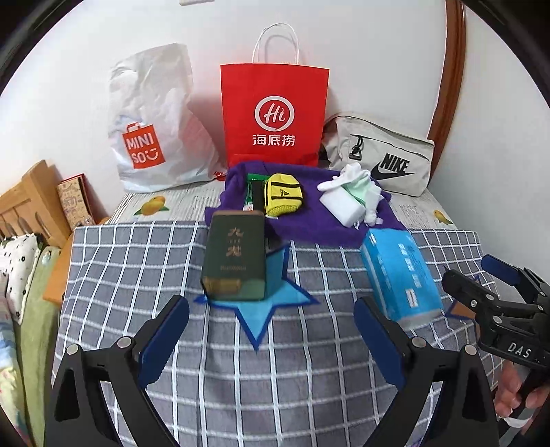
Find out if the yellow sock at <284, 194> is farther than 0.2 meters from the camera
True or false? true
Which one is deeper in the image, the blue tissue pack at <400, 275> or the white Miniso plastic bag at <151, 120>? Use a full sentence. Comparing the white Miniso plastic bag at <151, 120> with the blue tissue pack at <400, 275>, the object at greater depth is the white Miniso plastic bag.
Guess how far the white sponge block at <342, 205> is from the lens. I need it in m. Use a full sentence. The distance from the camera to the white sponge block at <342, 205> is 0.375 meters.
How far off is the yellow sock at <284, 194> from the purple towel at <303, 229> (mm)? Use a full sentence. The direct distance between the purple towel at <303, 229> and the yellow sock at <284, 194> works out to 101 millimeters.
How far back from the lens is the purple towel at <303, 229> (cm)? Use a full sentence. The distance between the lens and the purple towel at <303, 229> is 33.8 centimeters.
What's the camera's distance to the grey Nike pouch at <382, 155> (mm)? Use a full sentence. The grey Nike pouch at <382, 155> is at a depth of 448 millimeters.
